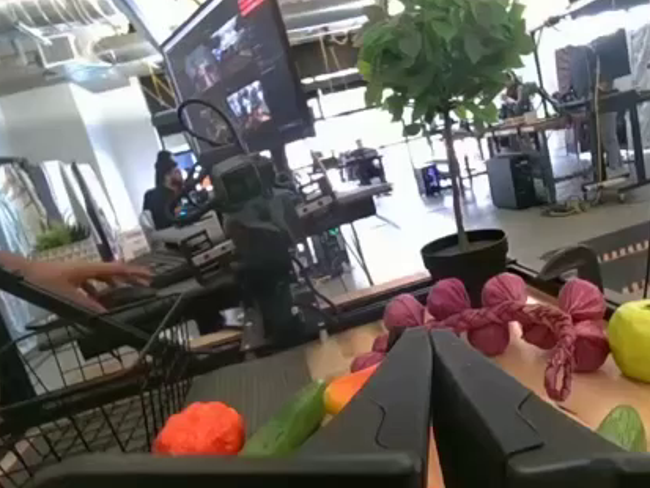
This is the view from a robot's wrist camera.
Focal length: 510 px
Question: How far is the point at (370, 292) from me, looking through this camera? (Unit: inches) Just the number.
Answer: 33.6

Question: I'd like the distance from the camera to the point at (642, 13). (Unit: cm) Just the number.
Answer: 377.6

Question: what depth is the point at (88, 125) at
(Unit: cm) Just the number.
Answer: 565.8

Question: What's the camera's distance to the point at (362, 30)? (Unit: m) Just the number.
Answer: 0.582

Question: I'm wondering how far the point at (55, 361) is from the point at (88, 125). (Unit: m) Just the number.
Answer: 5.432

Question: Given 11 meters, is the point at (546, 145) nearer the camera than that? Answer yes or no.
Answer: Yes

